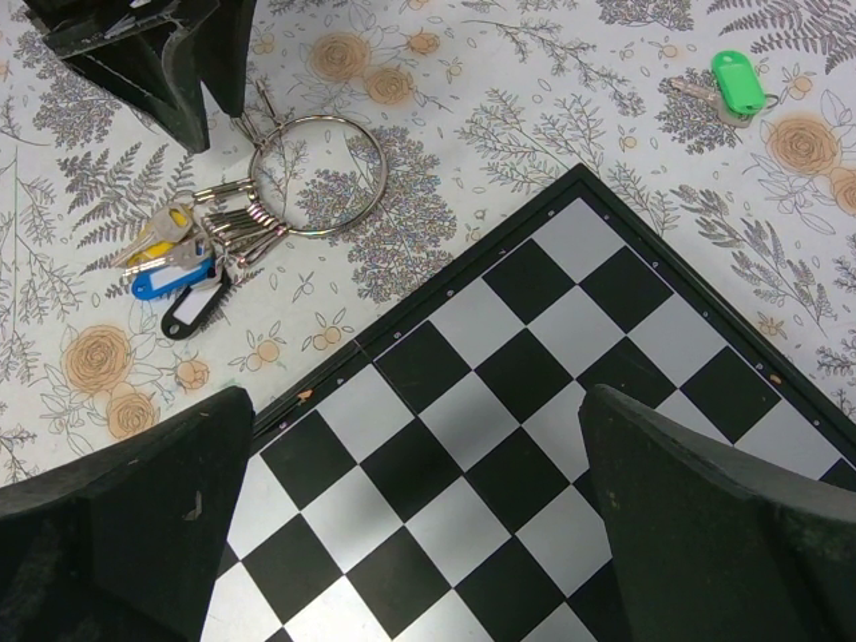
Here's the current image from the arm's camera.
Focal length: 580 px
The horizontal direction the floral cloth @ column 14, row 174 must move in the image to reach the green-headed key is right.
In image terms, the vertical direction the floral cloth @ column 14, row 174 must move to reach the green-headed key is up.
